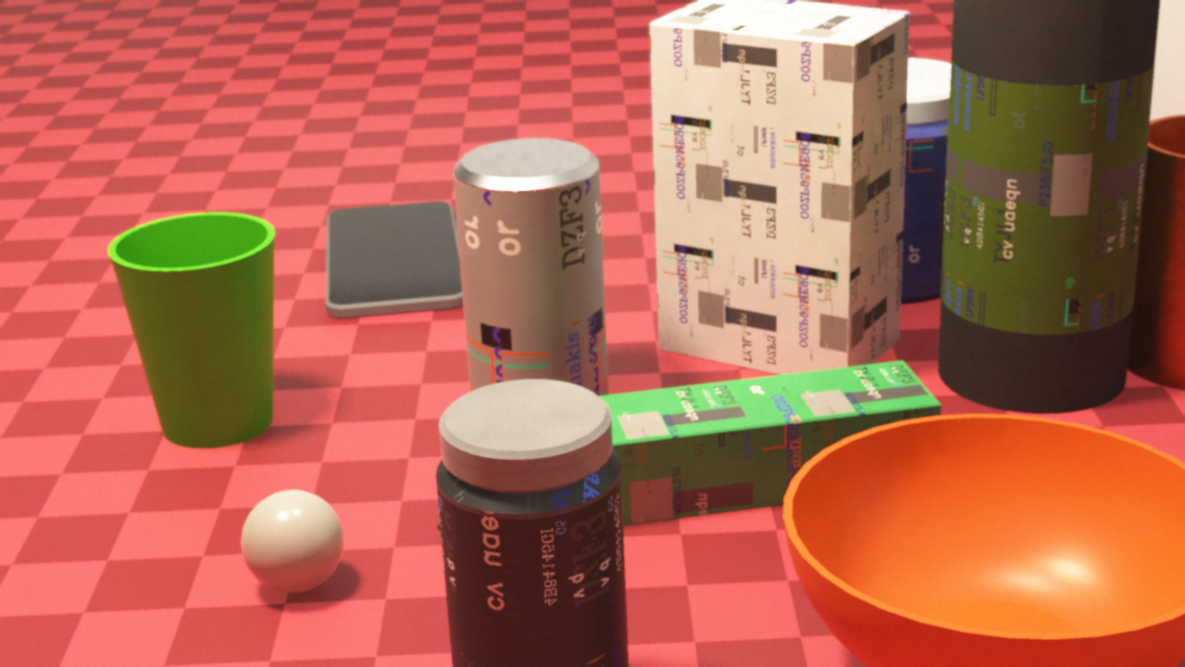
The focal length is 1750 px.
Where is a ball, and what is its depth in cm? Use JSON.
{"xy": [293, 541], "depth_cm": 66.5}
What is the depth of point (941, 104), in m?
0.884
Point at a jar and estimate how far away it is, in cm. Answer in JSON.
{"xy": [532, 528], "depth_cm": 55.1}
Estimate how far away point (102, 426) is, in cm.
83.1
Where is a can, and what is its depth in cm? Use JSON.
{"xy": [532, 263], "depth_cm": 77.2}
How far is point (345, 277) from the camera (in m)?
0.972
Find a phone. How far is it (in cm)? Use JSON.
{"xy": [392, 260], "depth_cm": 99.3}
